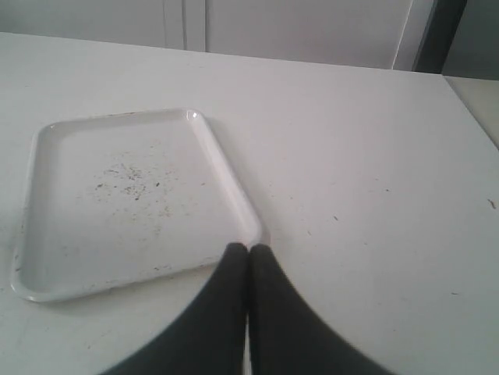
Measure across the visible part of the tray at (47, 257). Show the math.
Physical span ≈ 19.9 cm
Edges: (22, 221), (231, 170)
Span in the image = √((231 − 22)² + (221 − 170)²) = 215 px
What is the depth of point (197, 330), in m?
0.07
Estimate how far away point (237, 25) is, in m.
0.75
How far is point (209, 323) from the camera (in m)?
0.07
